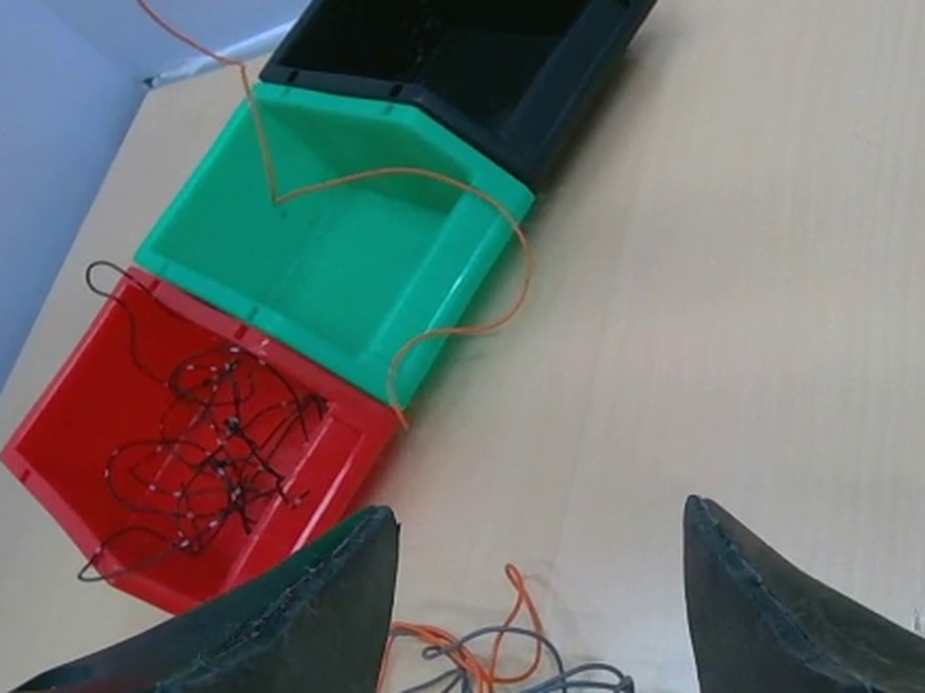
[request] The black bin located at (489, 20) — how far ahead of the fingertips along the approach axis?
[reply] approximately 0.410 m
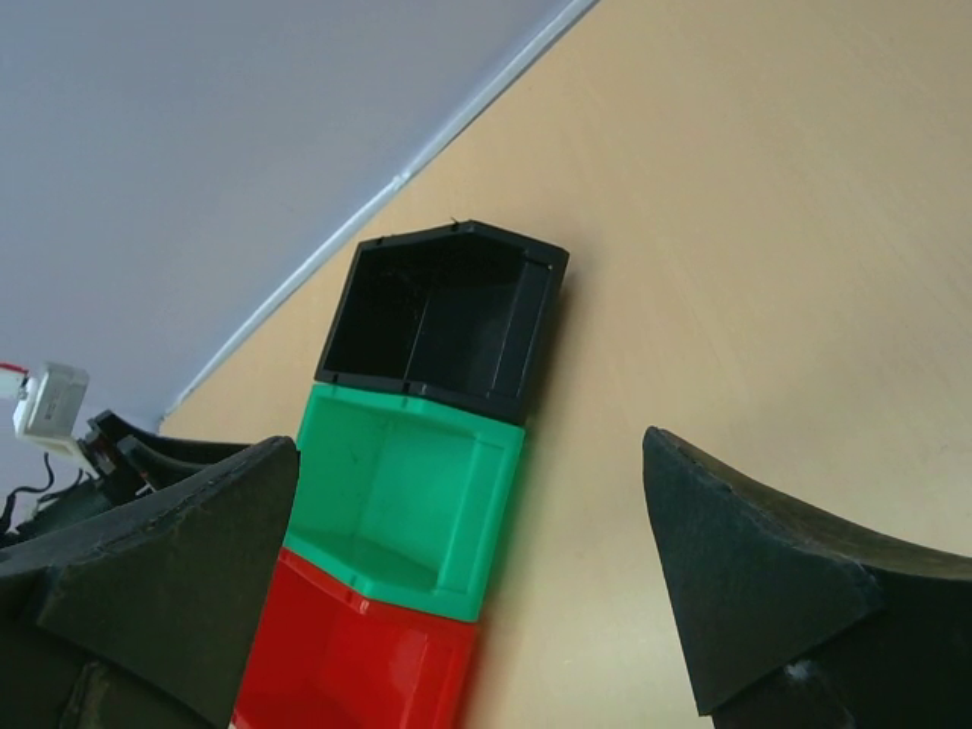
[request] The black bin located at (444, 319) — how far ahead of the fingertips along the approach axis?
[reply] approximately 0.270 m
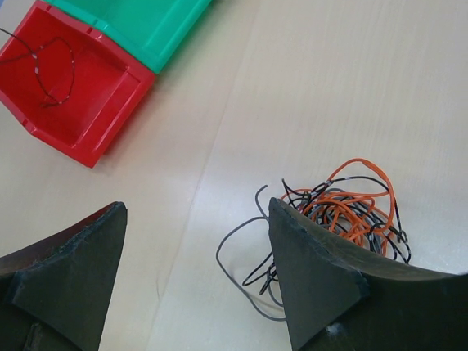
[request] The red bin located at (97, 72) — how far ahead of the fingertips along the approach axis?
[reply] approximately 0.278 m
